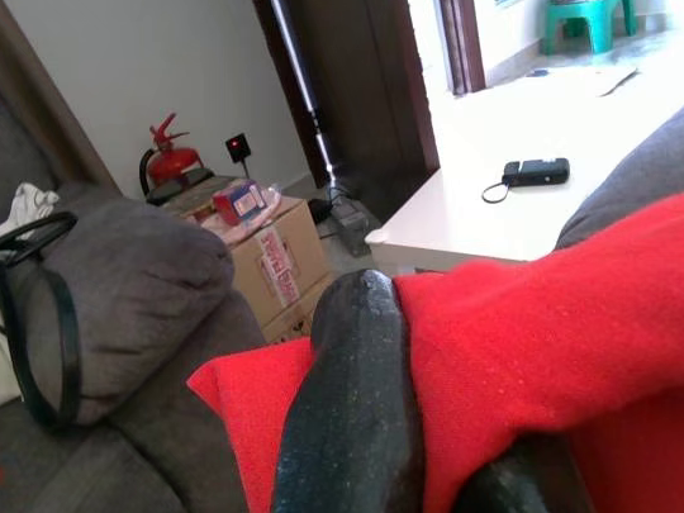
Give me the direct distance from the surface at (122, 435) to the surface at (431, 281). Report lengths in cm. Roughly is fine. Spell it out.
sixty-five centimetres
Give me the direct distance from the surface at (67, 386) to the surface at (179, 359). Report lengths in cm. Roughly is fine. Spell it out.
thirteen centimetres
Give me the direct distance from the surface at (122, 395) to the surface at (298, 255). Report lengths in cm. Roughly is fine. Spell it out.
forty-eight centimetres
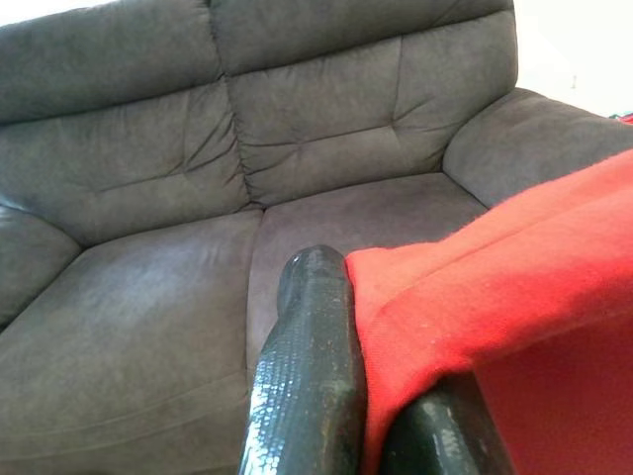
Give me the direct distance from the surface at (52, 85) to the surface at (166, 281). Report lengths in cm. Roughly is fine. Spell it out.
fifty-seven centimetres
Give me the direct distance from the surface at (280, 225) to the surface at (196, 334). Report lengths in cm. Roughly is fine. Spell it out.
thirty-one centimetres
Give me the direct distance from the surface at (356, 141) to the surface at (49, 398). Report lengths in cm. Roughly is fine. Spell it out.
seventy-six centimetres
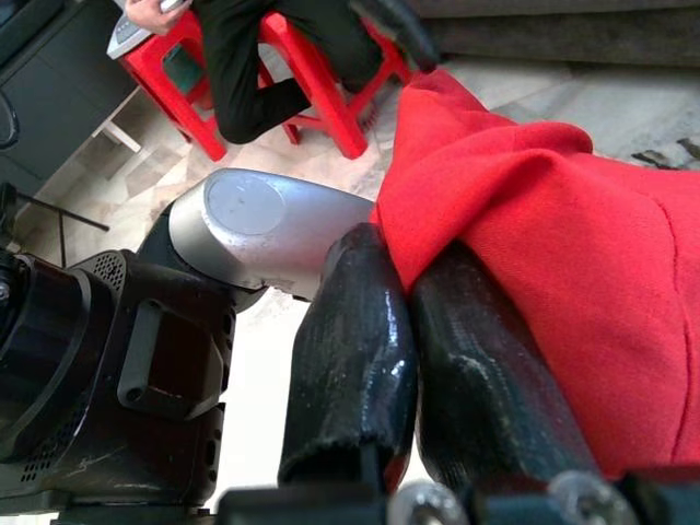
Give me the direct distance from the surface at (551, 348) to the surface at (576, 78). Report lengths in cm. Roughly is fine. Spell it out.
one hundred three centimetres
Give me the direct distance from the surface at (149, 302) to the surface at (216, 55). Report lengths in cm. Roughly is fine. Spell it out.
one hundred centimetres
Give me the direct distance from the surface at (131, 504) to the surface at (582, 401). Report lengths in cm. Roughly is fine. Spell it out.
seventeen centimetres
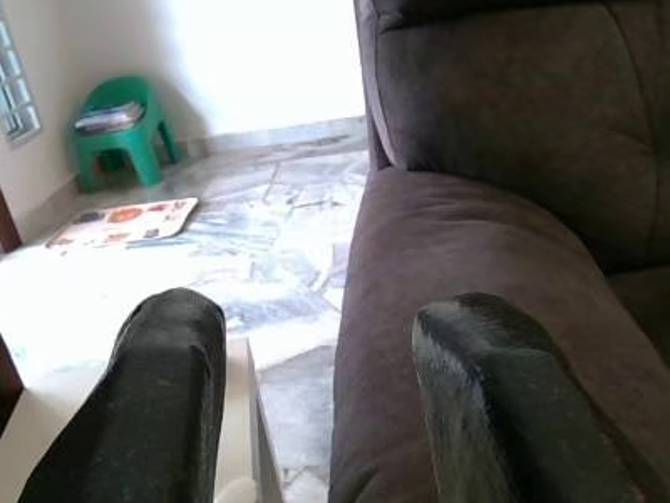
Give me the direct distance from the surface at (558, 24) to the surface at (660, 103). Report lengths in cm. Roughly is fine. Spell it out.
fifteen centimetres
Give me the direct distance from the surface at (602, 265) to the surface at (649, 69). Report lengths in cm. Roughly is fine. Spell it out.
twenty-three centimetres
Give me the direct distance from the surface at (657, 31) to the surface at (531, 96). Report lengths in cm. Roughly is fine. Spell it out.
sixteen centimetres
